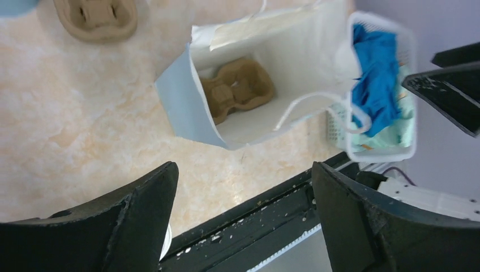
My fingers vs the spare carrier: how far apart, left to right?
left: 9in
What forward distance along the approach axis separates the fingertips from the spare carrier?
about 12in
